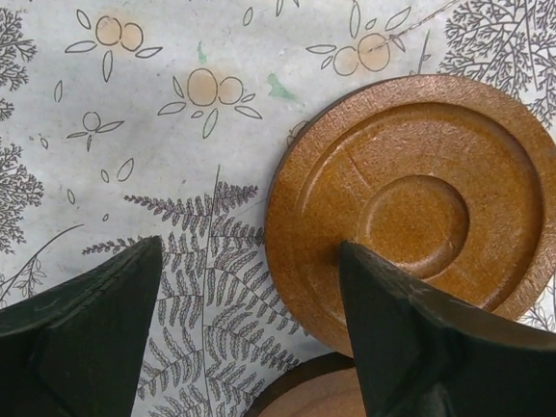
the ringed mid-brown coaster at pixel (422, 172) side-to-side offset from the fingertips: 0.062 metres to the right.
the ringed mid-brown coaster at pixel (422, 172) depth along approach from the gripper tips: 0.021 metres.
